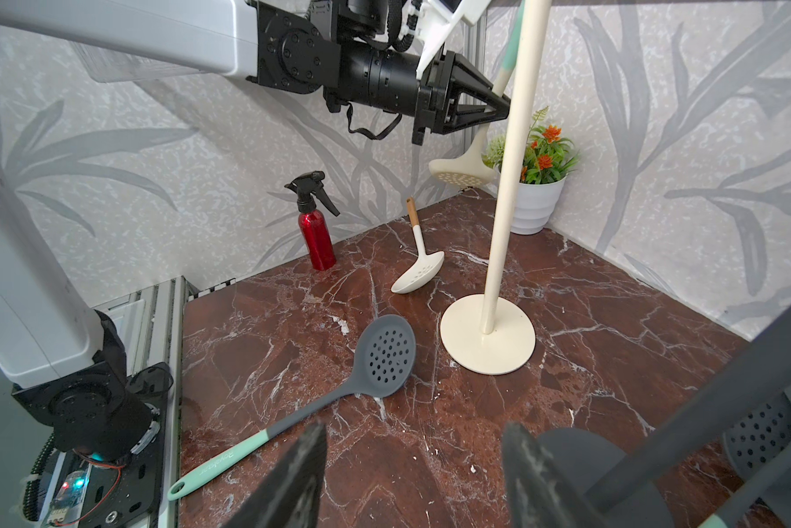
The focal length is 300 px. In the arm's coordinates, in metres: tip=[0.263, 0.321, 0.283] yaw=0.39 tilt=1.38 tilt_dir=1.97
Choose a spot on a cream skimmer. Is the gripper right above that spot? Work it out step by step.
Cream skimmer: at (460, 172)
Going straight down, the gripper lands: below the image
Offset right in the image ≈ 0.062 m
Offset up in the image ≈ 0.363 m
Image right, in the arm's axes = (cos(yaw), sin(yaw)) = (cos(0.39), sin(0.39)) = (0.925, 0.380)
Image up, in the arm's axes = (-sin(yaw), cos(yaw)) = (-0.380, 0.925)
Move = offset right × image right + offset up × image up = 0.062 × (0.925, 0.380) + 0.363 × (-0.380, 0.925) = (-0.081, 0.359) m
Goal = tip + move = (0.263, 0.321) + (-0.081, 0.359) = (0.182, 0.680) m
Length of the move = √((-0.081)² + 0.359²) = 0.368 m
Lined up (within 0.02 m)? 0.368 ≥ 0.02, so no
